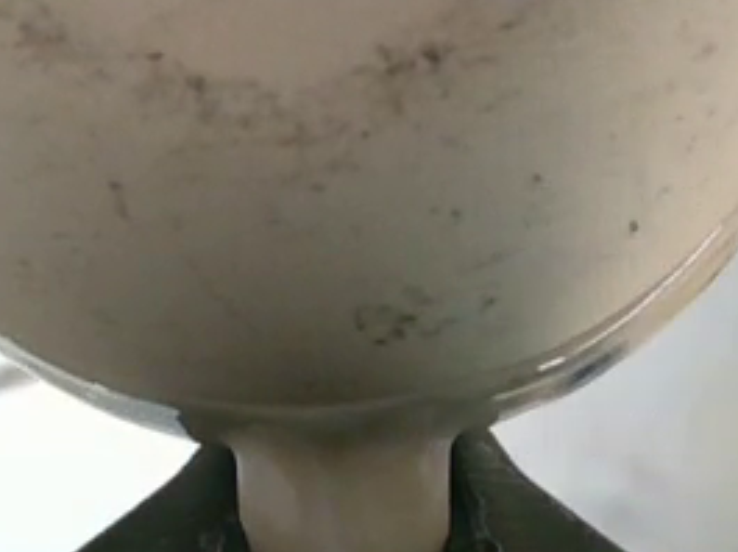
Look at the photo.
Q1. Measure pixel x=555, y=453 to pixel x=424, y=51, straight line.
[A] 46.9 centimetres [B] 25.3 centimetres
A1. [A]

Q2. Not the pixel distance, the real one: how far is pixel x=572, y=475 from pixel x=589, y=333?
[A] 203.8 centimetres [B] 424.5 centimetres [C] 47.0 centimetres [D] 97.8 centimetres
A2. [C]

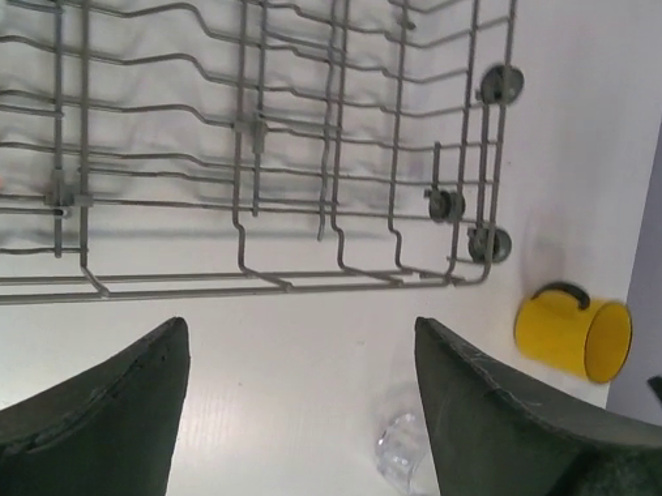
Q3. Measure pixel x=213, y=336 to pixel x=201, y=402, straight line.
[A] 2.7 centimetres [B] 9.7 centimetres [C] 1.4 centimetres [D] 5.1 centimetres
A3. [D]

Q4. Not the pixel distance, the real one: how far is pixel x=451, y=30 from pixel x=0, y=402?
[A] 76.1 centimetres [B] 16.7 centimetres [C] 27.7 centimetres [D] 45.9 centimetres
A4. [D]

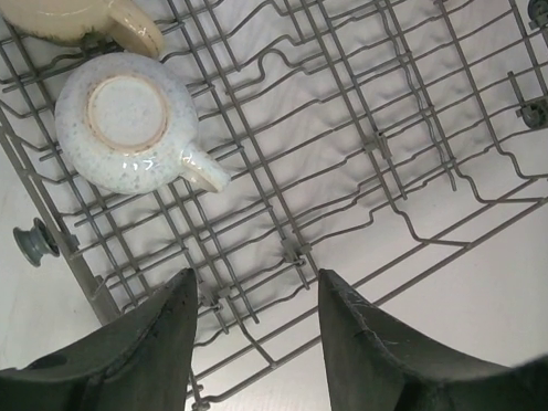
Q5. Measure pixel x=346, y=185 to pixel x=198, y=175, straight line.
[A] 16.7 centimetres [B] 160.6 centimetres [C] 75.6 centimetres [D] 35.6 centimetres
A5. [A]

Q6. Not the pixel distance, the real one: how far is pixel x=356, y=379 from pixel x=494, y=108?
[A] 46.4 centimetres [B] 23.9 centimetres [C] 12.3 centimetres
A6. [A]

